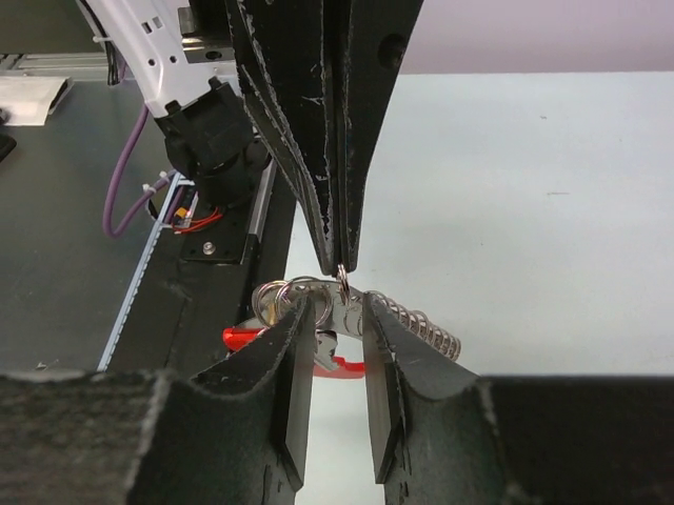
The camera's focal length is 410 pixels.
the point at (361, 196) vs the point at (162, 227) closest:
point at (361, 196)
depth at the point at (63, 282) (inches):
18
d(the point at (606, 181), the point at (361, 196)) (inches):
19
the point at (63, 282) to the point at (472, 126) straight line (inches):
21
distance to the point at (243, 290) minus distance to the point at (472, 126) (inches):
-5
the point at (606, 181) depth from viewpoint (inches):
19
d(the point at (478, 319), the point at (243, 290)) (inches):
10
